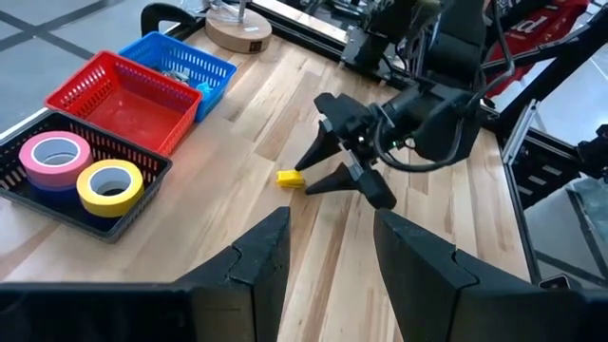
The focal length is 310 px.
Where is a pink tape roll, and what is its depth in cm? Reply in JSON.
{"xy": [55, 156], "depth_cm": 34.3}
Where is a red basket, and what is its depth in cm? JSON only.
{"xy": [117, 94], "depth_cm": 45.7}
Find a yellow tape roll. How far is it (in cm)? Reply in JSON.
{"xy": [110, 180], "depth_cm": 34.0}
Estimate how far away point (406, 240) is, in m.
0.080
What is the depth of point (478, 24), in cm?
35.0
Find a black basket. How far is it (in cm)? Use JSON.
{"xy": [110, 147], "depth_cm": 36.8}
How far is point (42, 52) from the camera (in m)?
1.656
